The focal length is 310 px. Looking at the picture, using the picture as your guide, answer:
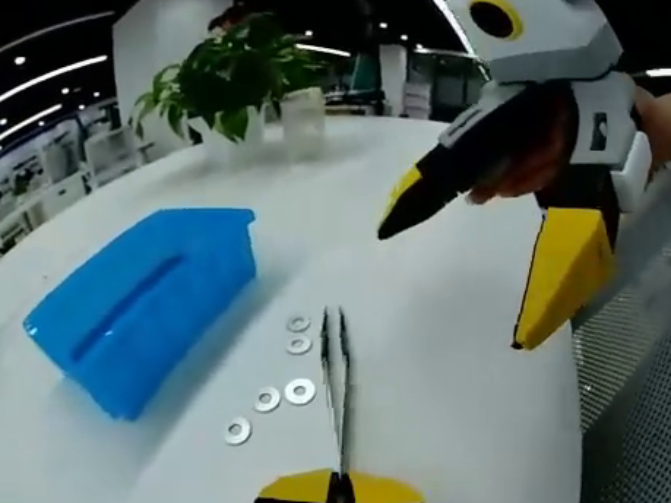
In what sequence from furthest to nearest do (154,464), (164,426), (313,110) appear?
(313,110), (164,426), (154,464)

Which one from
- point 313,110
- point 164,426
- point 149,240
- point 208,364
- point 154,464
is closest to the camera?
point 154,464

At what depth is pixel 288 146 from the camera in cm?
60.0

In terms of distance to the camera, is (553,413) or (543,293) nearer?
(543,293)

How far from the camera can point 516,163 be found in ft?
0.53

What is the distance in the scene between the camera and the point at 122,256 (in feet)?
0.72

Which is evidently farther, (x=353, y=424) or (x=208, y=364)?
(x=208, y=364)

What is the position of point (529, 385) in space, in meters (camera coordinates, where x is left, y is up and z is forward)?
(-0.112, -0.070, 0.139)

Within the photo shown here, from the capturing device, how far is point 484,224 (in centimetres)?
31.8

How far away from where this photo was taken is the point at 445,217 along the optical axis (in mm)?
333

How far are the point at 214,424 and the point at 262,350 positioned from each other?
2.19 inches

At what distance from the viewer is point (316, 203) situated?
0.37 m

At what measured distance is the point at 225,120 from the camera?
536 millimetres

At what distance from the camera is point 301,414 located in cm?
13.6

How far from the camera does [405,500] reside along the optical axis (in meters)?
0.07

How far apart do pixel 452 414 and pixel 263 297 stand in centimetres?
15.1

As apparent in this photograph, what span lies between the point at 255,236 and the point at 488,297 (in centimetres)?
22.4

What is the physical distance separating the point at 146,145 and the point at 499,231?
2.85m

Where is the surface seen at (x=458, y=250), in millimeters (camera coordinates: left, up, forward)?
(-111, 4, 267)

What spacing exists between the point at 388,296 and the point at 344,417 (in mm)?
99

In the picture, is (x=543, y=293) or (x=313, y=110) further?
(x=313, y=110)

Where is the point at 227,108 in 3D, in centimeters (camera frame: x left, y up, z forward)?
(20.3, 28.4, 52.8)

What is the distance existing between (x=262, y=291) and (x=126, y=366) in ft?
0.38
